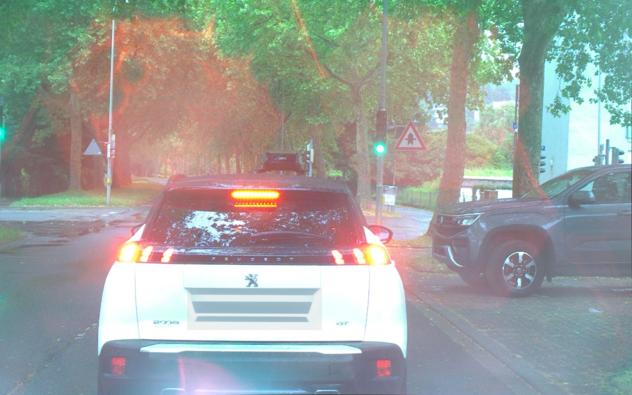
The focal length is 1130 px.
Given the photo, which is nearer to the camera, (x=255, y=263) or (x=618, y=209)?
(x=255, y=263)

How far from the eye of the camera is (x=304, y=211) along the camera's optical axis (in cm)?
599

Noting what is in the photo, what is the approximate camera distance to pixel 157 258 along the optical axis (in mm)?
5998

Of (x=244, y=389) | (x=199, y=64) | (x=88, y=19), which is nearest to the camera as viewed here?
(x=244, y=389)

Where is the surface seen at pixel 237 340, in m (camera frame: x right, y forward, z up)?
(-0.40, 5.94, -0.77)

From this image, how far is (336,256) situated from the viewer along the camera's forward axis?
5997mm

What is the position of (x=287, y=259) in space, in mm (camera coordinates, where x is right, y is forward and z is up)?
(-142, 5968, -350)

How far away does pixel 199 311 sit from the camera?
5.97 metres

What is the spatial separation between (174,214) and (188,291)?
1.37ft

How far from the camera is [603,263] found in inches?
596

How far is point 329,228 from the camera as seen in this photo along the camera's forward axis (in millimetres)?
6018

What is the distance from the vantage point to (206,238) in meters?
6.03

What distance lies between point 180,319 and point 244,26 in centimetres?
4048

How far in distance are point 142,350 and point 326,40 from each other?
1725 inches

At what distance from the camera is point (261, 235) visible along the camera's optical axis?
597cm

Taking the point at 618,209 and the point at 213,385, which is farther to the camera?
the point at 618,209

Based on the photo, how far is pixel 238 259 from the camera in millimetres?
5970

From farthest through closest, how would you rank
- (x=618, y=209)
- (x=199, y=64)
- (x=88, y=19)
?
(x=199, y=64) → (x=88, y=19) → (x=618, y=209)

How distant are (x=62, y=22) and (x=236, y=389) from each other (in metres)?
62.9

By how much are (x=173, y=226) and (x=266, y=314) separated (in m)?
0.68

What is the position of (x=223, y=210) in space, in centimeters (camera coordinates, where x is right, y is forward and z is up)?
(-48, 601, -9)

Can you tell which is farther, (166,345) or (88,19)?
(88,19)

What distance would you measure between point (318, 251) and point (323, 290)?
0.66ft
